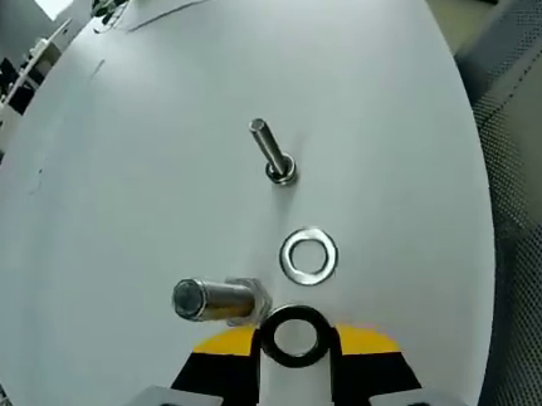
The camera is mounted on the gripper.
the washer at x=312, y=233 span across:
3.6 cm.
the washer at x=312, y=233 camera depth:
16.8 cm.
